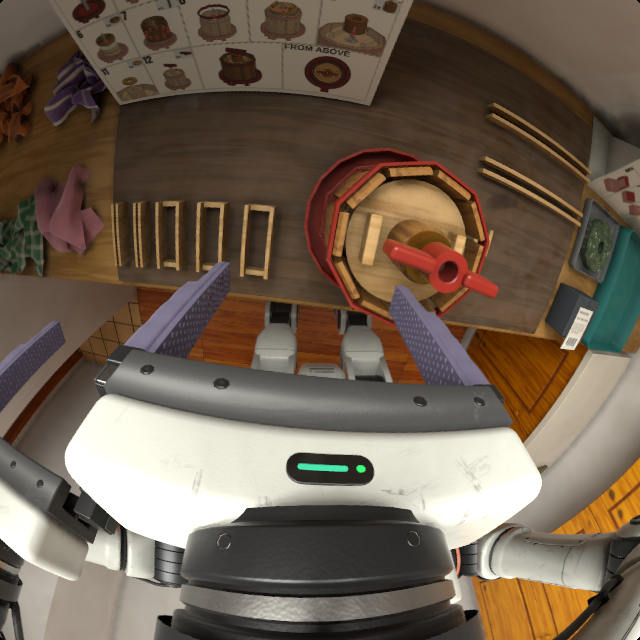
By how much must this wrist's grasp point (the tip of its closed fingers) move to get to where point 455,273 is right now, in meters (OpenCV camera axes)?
(0.111, -0.011, -0.015)

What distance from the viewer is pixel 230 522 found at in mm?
40

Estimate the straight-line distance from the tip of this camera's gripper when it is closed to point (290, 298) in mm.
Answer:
261

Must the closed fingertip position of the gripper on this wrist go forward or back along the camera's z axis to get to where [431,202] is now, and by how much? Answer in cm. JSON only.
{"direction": "forward", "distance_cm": 3.6}

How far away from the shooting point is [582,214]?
0.355 m

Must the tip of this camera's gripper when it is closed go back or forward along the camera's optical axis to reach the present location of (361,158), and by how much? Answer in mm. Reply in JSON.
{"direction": "forward", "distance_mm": 124}

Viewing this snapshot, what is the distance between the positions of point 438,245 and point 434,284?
3.2 centimetres

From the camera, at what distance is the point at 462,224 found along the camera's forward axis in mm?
253

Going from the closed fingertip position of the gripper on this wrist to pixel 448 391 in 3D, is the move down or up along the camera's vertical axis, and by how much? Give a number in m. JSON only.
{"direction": "down", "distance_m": 0.049}

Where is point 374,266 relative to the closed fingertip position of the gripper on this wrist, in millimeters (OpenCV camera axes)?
(63, -30, 69)

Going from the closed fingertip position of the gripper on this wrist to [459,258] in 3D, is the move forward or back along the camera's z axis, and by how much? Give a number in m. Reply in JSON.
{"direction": "back", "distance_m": 0.025}

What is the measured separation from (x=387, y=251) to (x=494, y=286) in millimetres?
97

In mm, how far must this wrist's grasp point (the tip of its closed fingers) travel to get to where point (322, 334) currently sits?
1313

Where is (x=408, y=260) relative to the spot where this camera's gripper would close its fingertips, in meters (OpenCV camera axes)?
(0.066, -0.015, -0.031)

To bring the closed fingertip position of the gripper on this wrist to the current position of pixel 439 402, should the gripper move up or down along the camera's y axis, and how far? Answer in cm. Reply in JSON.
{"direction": "down", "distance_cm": 5.1}

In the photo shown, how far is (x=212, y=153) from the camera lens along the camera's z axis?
33.9 centimetres

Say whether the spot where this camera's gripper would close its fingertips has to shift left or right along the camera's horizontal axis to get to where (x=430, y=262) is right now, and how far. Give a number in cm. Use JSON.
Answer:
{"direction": "right", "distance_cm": 8.3}

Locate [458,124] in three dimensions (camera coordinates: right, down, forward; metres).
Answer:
(0.225, -0.317, 0.319)

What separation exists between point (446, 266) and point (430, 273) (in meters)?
0.036

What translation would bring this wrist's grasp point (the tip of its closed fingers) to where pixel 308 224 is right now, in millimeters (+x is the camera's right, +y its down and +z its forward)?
(-11, -113, 169)
